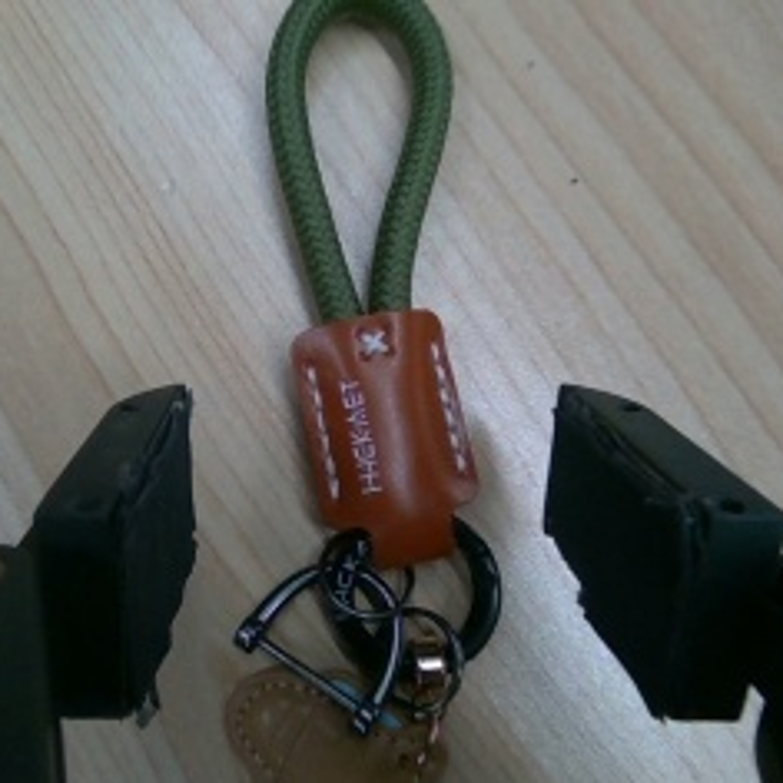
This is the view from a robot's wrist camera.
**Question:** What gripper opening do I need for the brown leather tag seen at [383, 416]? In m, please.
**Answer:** 0.025

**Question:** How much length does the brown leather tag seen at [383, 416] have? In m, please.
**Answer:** 0.039

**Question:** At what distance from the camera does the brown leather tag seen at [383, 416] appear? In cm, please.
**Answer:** 11.3

